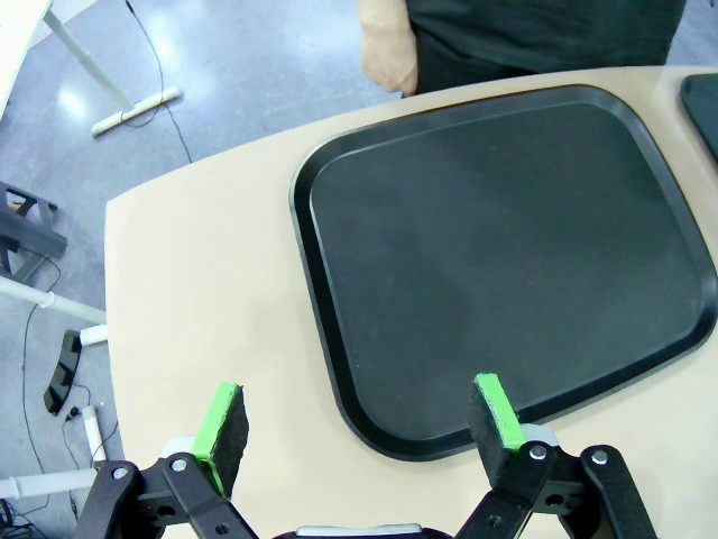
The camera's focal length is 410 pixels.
Input: What is the distance between the camera and the point at (239, 40) (millimetres)?
Output: About 1557 millimeters
Input: Report the point-to-point distance between the point at (239, 40) and the point at (496, 405). Answer in millimetres.
Output: About 1897 millimeters
Input: Could you work out the distance between the point at (94, 440) and the point at (419, 37) (millimetres)?
Output: About 1523 millimeters
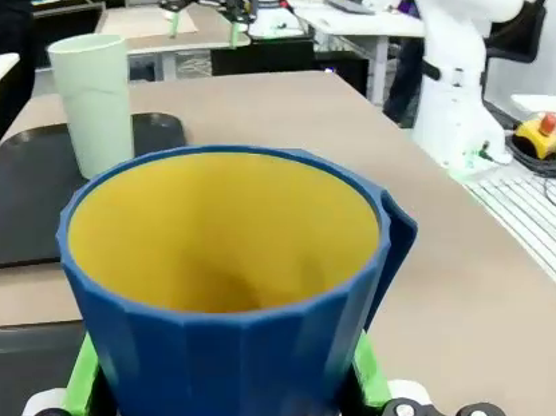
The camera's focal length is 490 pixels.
Input: What is the distance between the camera and the point at (387, 324) (millimetres)?
Output: About 359 millimeters
Input: Report the point-to-point distance between the point at (131, 253) and the point at (126, 27). Answer in millimetres.
Output: About 2155 millimeters
Input: Could you work out the distance between the point at (344, 117) and the point at (2, 11) (millimetres)?
Output: About 1644 millimeters
